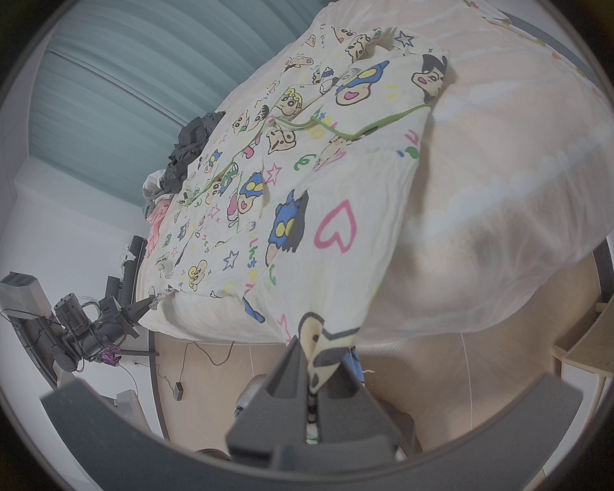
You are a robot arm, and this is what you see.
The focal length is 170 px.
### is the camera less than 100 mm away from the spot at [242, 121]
no

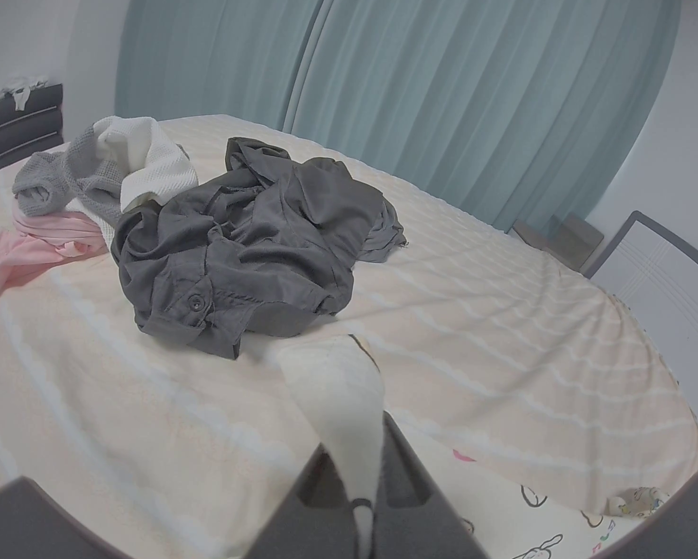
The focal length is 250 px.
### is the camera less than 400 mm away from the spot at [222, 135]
no

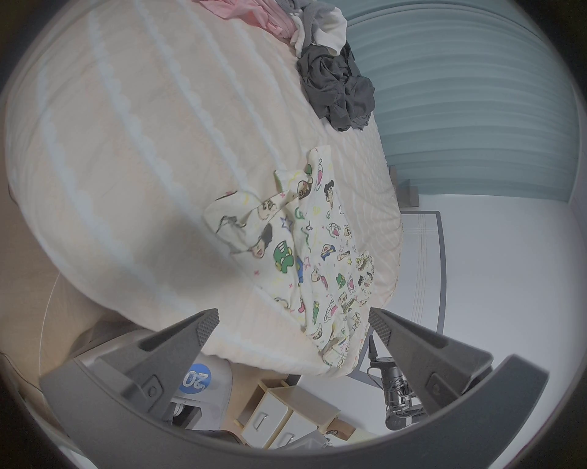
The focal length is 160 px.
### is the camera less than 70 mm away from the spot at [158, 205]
no

